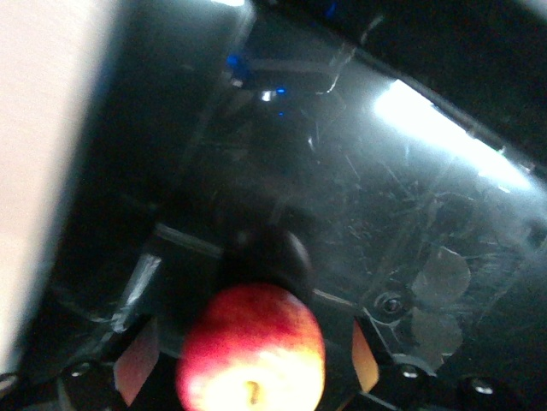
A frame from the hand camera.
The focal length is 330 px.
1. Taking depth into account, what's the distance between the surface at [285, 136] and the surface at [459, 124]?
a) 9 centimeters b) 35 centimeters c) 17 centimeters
a
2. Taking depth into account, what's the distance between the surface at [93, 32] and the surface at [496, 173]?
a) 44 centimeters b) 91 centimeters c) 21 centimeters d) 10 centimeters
c
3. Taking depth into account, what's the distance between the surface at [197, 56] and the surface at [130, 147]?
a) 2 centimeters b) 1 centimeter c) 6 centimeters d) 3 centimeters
c
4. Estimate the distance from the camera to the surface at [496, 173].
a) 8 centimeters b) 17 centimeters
b
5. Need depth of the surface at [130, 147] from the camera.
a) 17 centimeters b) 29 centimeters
a
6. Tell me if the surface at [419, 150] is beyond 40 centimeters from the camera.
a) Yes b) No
b
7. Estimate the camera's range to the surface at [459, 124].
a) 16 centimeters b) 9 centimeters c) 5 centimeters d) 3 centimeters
a
